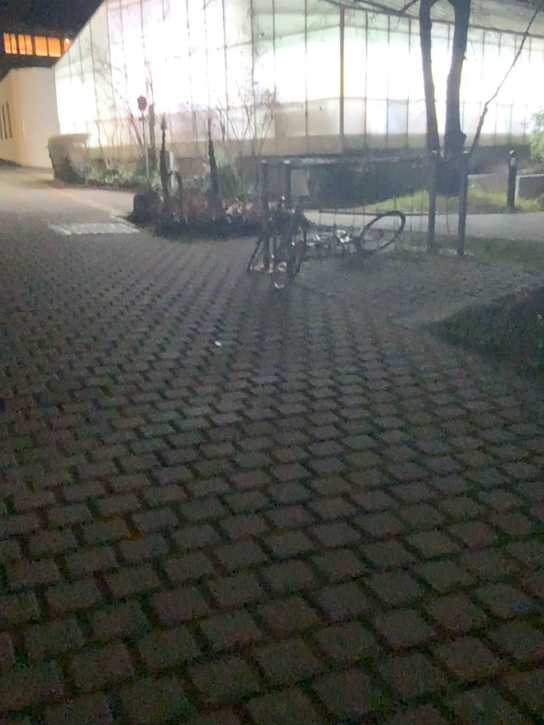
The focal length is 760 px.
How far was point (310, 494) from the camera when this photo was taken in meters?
3.23

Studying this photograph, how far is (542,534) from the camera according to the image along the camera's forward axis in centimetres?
293

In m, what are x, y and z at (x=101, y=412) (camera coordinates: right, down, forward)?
(-0.95, 0.28, 4.27)

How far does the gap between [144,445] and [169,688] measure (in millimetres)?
1833

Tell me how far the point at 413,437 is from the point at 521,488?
70 cm

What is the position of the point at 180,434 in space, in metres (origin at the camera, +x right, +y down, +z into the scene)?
(-0.47, 0.37, 3.93)

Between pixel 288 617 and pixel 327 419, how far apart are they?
6.03 feet

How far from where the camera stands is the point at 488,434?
156 inches

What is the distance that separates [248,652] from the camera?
2216 mm

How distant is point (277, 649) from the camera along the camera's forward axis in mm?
2236

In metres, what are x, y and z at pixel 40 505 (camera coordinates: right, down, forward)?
(-0.96, 0.60, 3.16)

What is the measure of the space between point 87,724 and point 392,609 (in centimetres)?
101

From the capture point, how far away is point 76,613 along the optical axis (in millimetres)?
2399

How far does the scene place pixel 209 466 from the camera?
3524 millimetres

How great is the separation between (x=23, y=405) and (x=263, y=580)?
236 centimetres

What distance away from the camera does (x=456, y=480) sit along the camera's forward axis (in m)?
3.41

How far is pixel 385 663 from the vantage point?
2.18m
